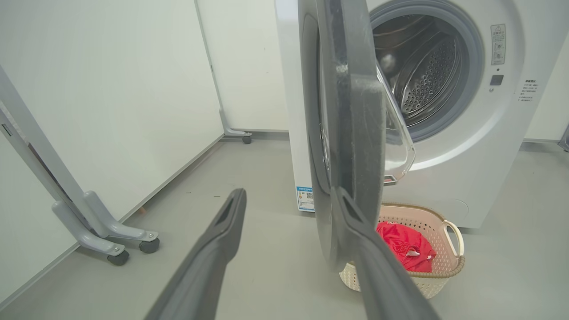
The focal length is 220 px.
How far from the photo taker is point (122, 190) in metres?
0.817

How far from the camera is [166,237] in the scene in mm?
770

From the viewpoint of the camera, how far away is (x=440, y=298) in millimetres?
495

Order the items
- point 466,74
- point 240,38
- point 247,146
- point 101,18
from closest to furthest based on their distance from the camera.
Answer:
point 466,74 < point 101,18 < point 240,38 < point 247,146

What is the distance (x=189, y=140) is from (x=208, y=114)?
19.0 centimetres

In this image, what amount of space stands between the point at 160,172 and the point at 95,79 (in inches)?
16.78

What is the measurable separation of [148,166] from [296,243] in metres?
0.681

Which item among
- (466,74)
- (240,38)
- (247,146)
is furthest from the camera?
(247,146)

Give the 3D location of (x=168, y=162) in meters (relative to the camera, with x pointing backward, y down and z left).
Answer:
(-0.998, 0.034, 0.530)

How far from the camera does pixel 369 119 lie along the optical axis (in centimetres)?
13.7

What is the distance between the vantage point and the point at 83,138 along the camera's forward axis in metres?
0.686

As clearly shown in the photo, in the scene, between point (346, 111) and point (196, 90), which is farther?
point (196, 90)

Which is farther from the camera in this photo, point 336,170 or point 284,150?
point 284,150

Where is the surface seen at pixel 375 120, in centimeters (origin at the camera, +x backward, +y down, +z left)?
(-13.7, -2.2, -5.7)

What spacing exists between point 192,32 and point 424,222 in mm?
1194

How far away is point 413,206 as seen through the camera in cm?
58.8

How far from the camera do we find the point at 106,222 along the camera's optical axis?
74.7 centimetres

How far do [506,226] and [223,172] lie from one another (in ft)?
3.616

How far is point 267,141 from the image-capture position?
140.9cm

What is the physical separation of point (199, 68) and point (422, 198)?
110.1 cm

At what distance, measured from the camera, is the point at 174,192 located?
100.2 centimetres

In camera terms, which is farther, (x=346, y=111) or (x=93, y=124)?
(x=93, y=124)

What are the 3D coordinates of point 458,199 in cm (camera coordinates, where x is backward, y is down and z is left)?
(-59.5, 12.2, -47.8)
